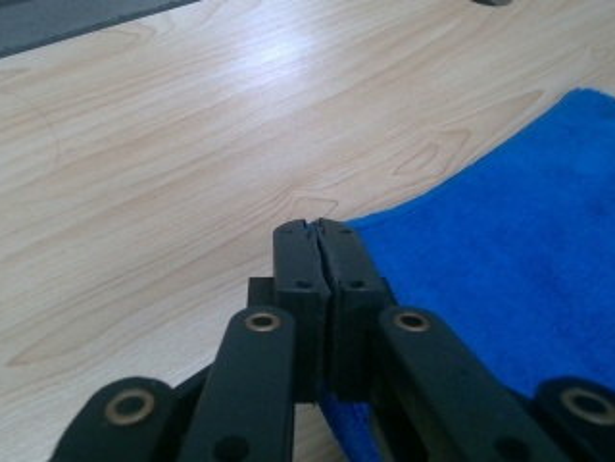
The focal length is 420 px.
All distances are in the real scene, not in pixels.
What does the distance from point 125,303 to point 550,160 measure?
9.13 inches

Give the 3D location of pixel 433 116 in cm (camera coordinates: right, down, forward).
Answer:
(7.4, -6.8, 25.6)

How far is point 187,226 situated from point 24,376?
88mm

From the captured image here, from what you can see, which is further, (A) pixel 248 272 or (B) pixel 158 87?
(B) pixel 158 87

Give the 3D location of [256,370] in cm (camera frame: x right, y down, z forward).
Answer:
(-0.8, 2.1, 6.1)

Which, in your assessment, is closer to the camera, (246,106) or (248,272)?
(248,272)

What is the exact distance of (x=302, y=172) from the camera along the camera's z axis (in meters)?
0.219

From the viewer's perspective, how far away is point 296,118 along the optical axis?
238mm

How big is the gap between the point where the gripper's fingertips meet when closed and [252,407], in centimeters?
6.1

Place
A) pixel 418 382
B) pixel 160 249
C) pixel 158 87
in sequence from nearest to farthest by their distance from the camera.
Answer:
1. pixel 418 382
2. pixel 160 249
3. pixel 158 87

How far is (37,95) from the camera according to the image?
22.0 centimetres

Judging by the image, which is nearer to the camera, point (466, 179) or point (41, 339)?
point (41, 339)

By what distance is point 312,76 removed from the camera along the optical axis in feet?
0.852

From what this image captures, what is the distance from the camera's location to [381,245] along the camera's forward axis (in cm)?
19.7

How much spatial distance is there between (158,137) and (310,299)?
0.557ft

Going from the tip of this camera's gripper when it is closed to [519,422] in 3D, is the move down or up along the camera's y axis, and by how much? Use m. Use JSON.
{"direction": "down", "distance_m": 0.017}

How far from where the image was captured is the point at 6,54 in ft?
3.465

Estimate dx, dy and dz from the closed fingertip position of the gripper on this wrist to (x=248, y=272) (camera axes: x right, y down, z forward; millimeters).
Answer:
(-26, 12, 71)

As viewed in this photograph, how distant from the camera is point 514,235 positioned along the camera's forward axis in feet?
0.693

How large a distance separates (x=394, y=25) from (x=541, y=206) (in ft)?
0.539

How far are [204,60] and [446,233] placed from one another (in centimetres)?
17.6

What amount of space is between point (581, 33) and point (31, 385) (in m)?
0.408

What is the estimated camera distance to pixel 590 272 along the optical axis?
20.7 centimetres

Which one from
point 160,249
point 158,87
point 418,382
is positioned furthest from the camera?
point 158,87

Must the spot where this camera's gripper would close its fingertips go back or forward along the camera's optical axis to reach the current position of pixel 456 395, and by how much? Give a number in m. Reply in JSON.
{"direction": "back", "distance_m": 0.055}

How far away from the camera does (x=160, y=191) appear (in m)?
0.199

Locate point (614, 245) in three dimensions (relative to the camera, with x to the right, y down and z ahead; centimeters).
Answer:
(14.8, 0.7, 21.7)
